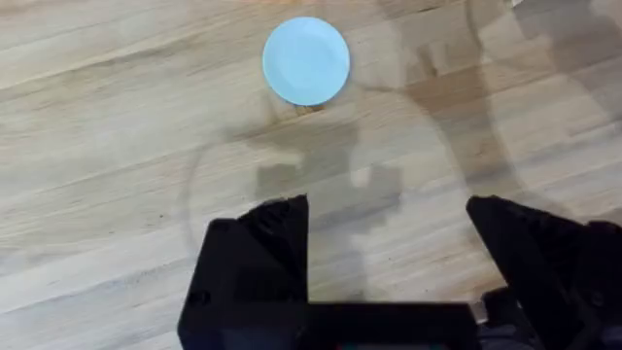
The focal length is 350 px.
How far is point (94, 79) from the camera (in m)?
0.46
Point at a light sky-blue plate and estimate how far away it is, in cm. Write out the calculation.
Pixel: (305, 49)
Edges: (262, 61), (349, 61)
Size in pixels = 349 - 262 = 87 px
Real size ≈ 11.4 cm
Distance = focal length · real size / size in pixels = 350 · 11.4 / 87 = 45.9 cm
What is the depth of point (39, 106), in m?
0.45
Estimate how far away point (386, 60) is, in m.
0.48
